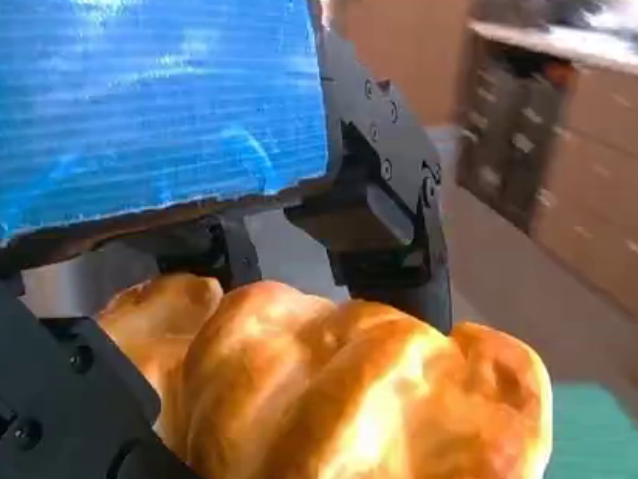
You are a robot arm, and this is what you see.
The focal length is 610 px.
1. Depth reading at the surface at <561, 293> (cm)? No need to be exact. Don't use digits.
two hundred thirty-one centimetres
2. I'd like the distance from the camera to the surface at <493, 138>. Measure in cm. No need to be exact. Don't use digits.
three hundred two centimetres
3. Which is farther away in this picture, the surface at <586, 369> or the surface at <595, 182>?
the surface at <595, 182>
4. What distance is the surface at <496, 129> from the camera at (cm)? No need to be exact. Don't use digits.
two hundred ninety-nine centimetres
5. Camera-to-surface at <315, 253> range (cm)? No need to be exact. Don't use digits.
ninety-eight centimetres
